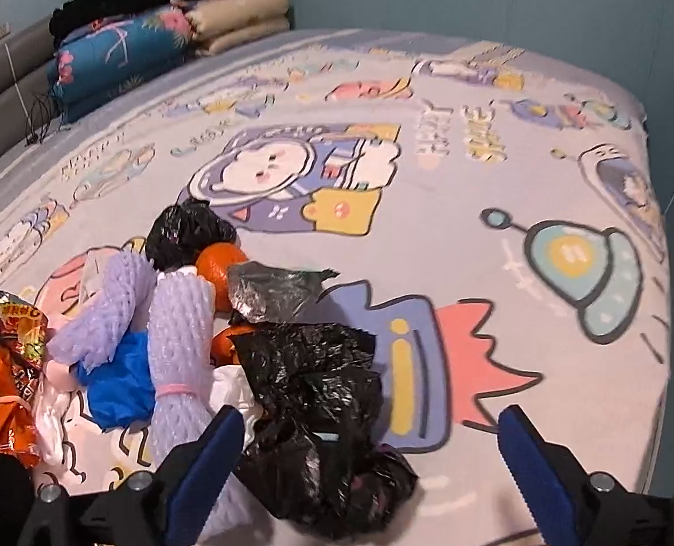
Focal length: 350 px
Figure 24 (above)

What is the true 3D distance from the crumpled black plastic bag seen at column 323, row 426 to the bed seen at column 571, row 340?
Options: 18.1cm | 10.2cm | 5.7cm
18.1cm
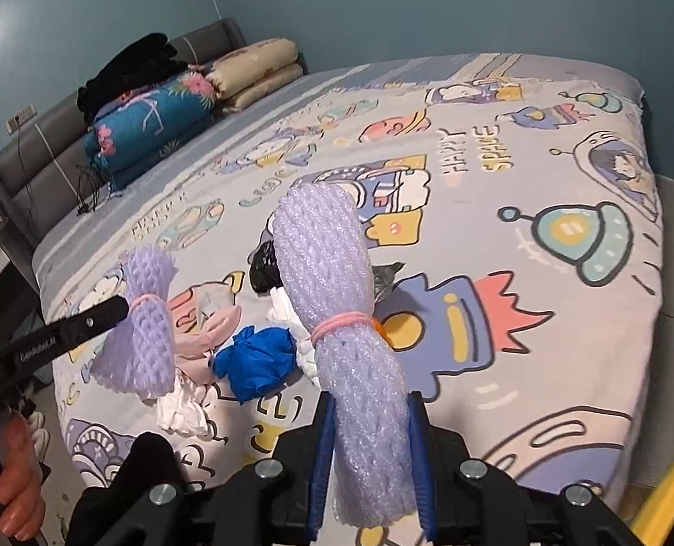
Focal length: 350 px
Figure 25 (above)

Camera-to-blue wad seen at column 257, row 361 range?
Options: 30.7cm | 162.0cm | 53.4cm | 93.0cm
30.7cm
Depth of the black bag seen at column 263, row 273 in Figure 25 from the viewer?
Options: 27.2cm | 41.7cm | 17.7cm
41.7cm
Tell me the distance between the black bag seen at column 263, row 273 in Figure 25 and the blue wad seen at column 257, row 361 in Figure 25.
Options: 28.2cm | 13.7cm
13.7cm
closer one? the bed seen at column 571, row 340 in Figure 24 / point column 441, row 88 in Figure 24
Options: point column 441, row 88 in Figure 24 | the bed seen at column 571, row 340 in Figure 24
the bed seen at column 571, row 340 in Figure 24
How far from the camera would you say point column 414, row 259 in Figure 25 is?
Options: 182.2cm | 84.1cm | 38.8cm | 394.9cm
38.8cm
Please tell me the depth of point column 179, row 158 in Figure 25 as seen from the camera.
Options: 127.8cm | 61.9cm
127.8cm
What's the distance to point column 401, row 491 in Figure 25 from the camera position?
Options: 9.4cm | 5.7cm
9.4cm
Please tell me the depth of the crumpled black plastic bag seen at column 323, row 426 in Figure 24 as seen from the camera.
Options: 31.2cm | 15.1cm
15.1cm
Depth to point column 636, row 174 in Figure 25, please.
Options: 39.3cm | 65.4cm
39.3cm
